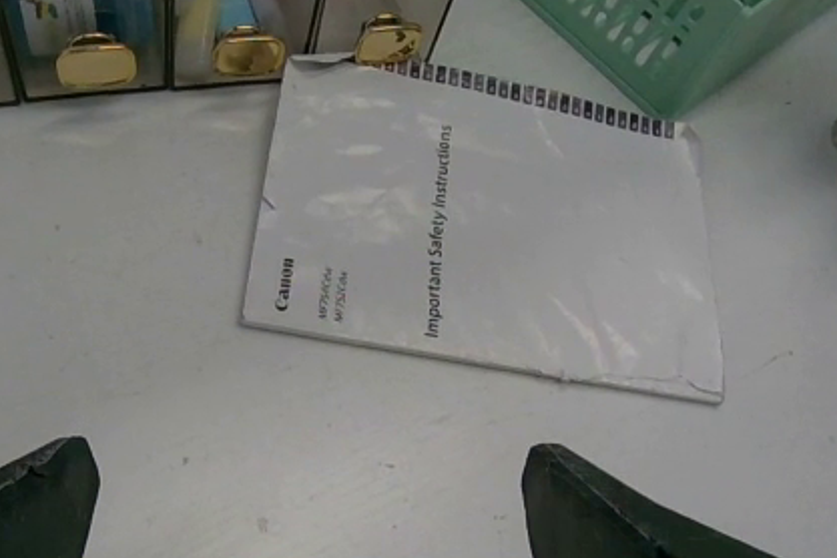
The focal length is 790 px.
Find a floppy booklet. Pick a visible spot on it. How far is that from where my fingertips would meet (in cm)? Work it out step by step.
Where the fingertips would meet: pixel (305, 460), depth ≈ 14.9 cm
Floppy booklet: pixel (454, 213), depth ≈ 43.1 cm
Forward = object depth - fingertip depth = 43.1 - 14.9 = 28.2 cm
Right of the fingertips ≈ 7.1 cm
Down from the fingertips ≈ -10.3 cm
Straight-line distance = sqrt(forward^2 + right^2 + down^2) = sqrt(28.2^2 + 7.1^2 + (-10.3)^2) = 30.9 cm
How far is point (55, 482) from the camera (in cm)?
13.2
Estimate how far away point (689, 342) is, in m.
0.428
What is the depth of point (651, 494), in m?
0.389
